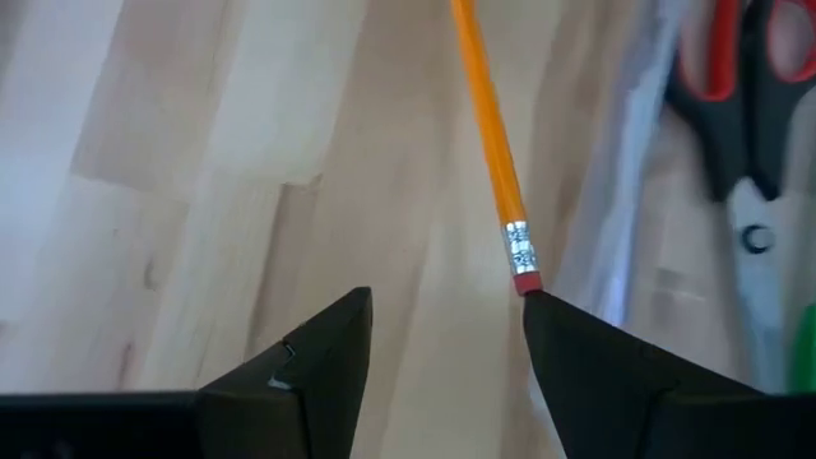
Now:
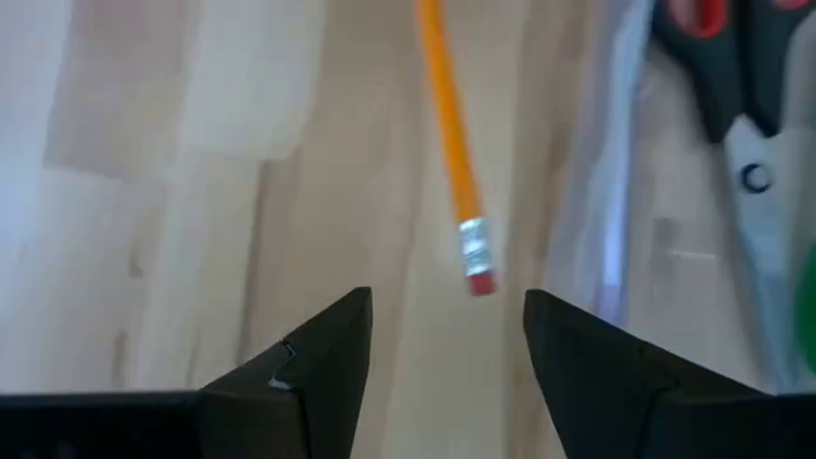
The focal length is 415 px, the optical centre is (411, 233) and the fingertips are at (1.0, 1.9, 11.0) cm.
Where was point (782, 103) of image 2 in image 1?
[783, 170]
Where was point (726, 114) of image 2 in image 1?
[730, 175]
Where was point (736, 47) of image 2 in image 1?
[742, 112]
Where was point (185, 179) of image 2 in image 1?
[205, 196]
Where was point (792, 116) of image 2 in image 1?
[793, 182]
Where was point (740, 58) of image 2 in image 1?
[746, 123]
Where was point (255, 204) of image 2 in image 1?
[273, 224]
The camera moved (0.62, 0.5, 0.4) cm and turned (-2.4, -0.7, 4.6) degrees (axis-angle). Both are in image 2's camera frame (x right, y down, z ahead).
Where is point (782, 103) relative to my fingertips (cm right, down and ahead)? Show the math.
Match in image 1: (783, 170)
Lens distortion: small
Corrected for the turn = (783, 170) rotated by (2.4, 0.7, -4.6) degrees = (788, 121)
Shift in y = 121 - 103 = 18 px
Pixels from centre = 121 - 233 = -112 px
Depth = (focal length · move down - pixels from centre · move ahead) / shift = (415 · 0.5 - (-112) · 0.4) / 18 = (207.5 - (-44.8)) / 18 = 252.3 / 18 = 14.0 cm
Right of the camera ≈ 12.7 cm
Down from the camera ≈ -4.5 cm
Offset = (right, down, depth) - fingertips = (12.7, -4.5, 14.0) - (1.0, 1.9, 11.0) = (11.7, -6.4, 3.0) cm
Between the fingers? no
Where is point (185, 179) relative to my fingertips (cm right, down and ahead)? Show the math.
Match in image 1: (205, 196)
Lens distortion: small
Corrected for the turn = (205, 196) rotated by (2.4, 0.7, -4.6) degrees = (208, 195)
Shift in x = 208 - 185 = 23 px
Pixels from centre = 208 - 411 = -203 px
Depth = (focal length · move right - pixels from centre · move ahead) / shift = (415 · 0.62 - (-203) · 0.4) / 23 = (257.3 - (-81.2)) / 23 = 338.5 / 23 = 14.7 cm
Right of the camera = (x - centre x) · depth / focal length = (185 - 411) · 14.7 / 415 = -8.0 cm
Down from the camera = (y - centre y) · depth / focal length = (179 - 233) · 14.7 / 415 = -1.9 cm
Offset = (right, down, depth) - fingertips = (-8.0, -1.9, 14.7) - (1.0, 1.9, 11.0) = (-9.0, -3.8, 3.7) cm
Between the fingers? no
